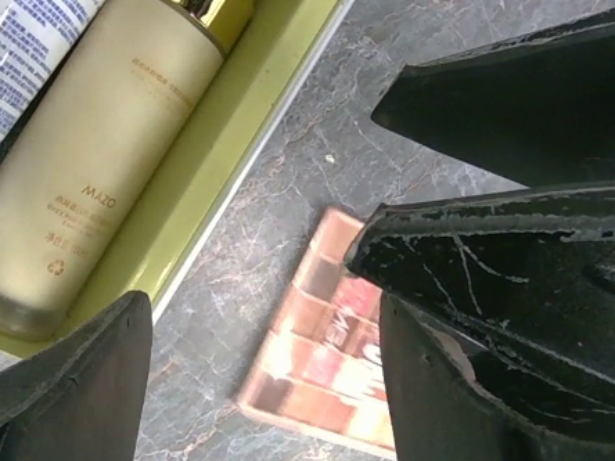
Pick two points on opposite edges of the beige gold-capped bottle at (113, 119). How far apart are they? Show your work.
Physical size ~ 3.9 cm
Opposite edges: (54, 83), (165, 151)
Apparent size = sqrt((165 - 54)**2 + (151 - 83)**2) = 130 px
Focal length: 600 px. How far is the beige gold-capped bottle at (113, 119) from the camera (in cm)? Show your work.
Depth = focal length * physical size / apparent size = 600 * 3.9 / 130 = 18.0 cm
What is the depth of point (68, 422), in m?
0.085
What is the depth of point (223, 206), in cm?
18.9
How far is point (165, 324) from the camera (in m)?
0.257
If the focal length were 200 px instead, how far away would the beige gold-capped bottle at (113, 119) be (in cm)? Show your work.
Depth = focal length * physical size / apparent size = 200 * 3.9 / 130 = 6.0 cm
